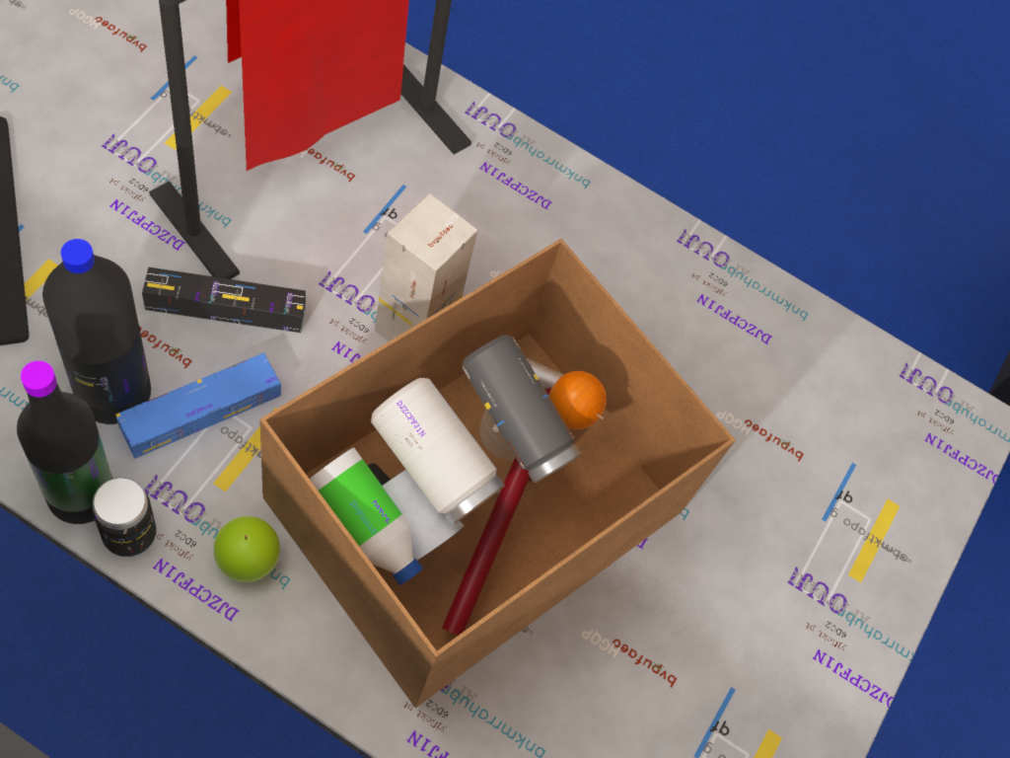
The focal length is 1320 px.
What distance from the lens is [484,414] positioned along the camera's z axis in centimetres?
157.0

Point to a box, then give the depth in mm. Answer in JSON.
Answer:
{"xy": [224, 299], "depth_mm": 1592}

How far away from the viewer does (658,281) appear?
5.733 feet

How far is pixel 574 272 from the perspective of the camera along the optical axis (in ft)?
4.92

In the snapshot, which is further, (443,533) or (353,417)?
(353,417)

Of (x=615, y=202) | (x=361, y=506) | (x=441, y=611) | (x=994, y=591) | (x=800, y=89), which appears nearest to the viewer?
(x=361, y=506)

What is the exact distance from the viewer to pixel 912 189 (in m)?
2.96

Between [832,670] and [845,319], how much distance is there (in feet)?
1.58

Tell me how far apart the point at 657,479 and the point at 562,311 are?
0.767 ft

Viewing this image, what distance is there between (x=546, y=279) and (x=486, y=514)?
28.6 centimetres

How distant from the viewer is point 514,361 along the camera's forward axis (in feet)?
4.62

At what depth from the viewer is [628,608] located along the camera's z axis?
154.0cm

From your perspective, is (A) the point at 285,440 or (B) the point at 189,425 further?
(B) the point at 189,425

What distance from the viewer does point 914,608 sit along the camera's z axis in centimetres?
159.4

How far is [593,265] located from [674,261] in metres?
0.11

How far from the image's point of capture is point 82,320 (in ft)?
4.37

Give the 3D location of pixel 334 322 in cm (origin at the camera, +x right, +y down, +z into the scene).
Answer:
(-21.2, -7.1, 164.9)

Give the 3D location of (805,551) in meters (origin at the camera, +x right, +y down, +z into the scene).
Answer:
(0.365, 0.209, 1.606)
